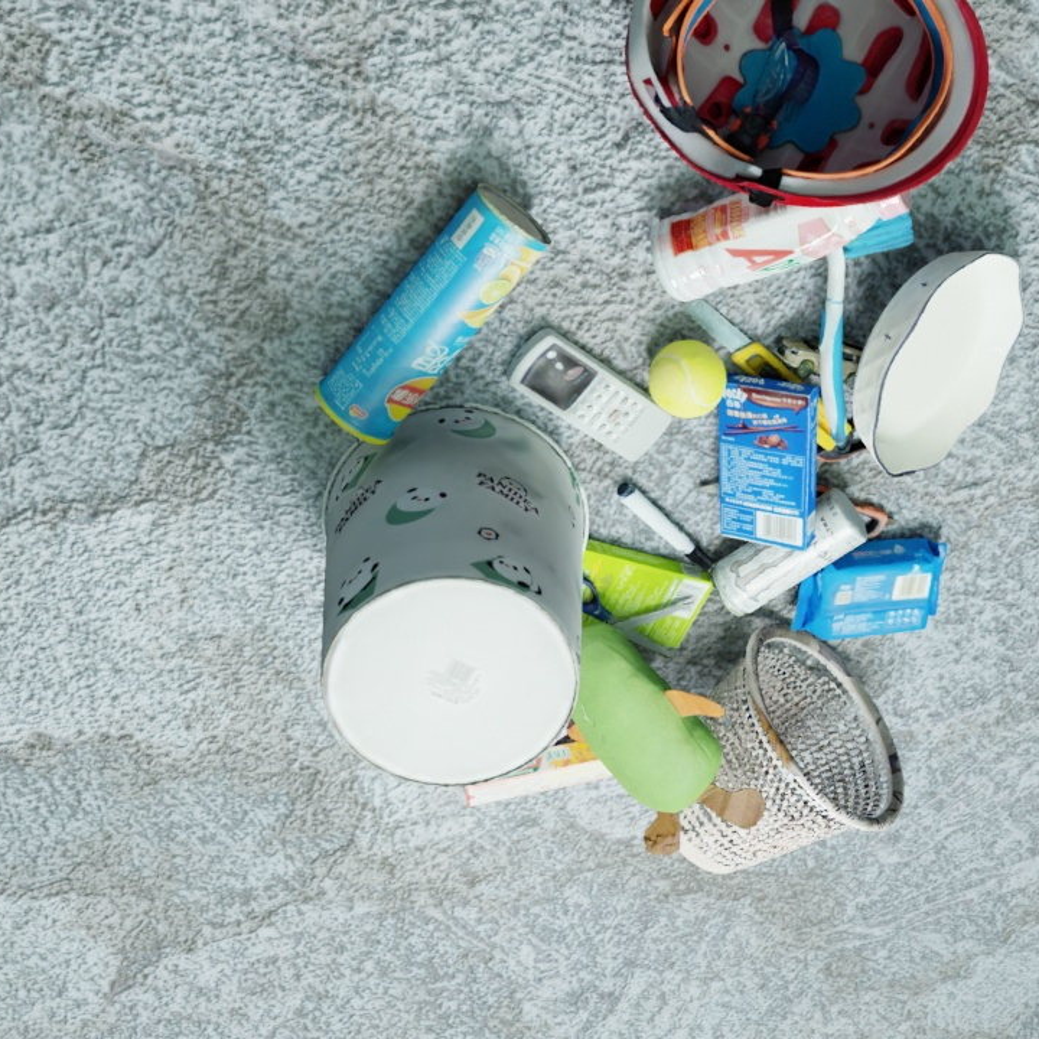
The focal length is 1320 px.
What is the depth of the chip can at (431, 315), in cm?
102.0
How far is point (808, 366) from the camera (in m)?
1.134
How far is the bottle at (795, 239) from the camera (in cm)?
101.2
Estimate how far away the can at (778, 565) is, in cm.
124.4
